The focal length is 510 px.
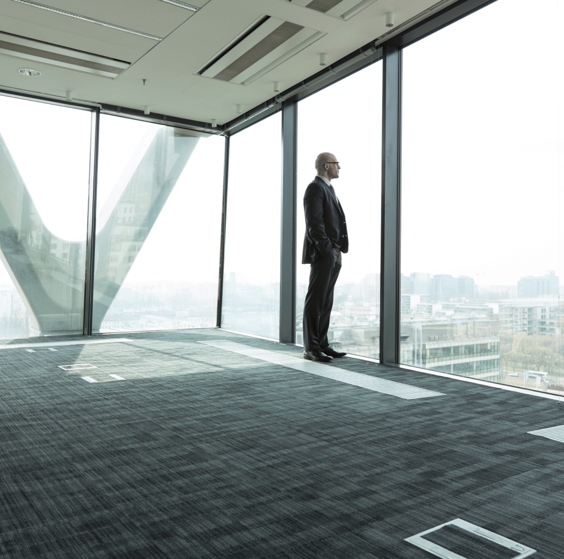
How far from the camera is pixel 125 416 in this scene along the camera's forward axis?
2.42 metres

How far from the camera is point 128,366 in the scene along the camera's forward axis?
12.7 ft

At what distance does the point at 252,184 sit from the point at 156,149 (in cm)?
138

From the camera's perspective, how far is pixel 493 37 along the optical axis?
11.3 ft

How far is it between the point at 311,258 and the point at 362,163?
1.04m

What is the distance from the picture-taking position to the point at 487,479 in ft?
5.55

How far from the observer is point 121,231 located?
21.0 ft

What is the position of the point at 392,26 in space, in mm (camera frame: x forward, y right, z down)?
(3910, 853, -1956)

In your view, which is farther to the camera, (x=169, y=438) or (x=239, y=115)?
(x=239, y=115)

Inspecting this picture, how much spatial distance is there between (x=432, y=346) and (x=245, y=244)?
3.31m

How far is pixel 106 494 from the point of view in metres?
1.55

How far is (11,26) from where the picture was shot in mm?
4098

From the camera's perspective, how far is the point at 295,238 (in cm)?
555

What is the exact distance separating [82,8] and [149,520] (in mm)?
3801

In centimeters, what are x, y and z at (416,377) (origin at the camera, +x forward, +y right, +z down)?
(351, 93, 68)

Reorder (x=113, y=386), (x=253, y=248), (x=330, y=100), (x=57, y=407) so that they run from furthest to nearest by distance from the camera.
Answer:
1. (x=253, y=248)
2. (x=330, y=100)
3. (x=113, y=386)
4. (x=57, y=407)

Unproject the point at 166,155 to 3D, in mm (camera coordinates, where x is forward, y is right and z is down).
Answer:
(6688, -1520, -1637)

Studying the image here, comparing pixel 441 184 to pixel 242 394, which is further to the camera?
pixel 441 184

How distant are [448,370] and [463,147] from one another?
63.3 inches

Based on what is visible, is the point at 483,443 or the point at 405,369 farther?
the point at 405,369

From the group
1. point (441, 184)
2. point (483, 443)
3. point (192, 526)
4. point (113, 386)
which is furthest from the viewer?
point (441, 184)

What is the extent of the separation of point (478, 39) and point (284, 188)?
2.53 m

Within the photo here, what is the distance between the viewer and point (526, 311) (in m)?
3.13
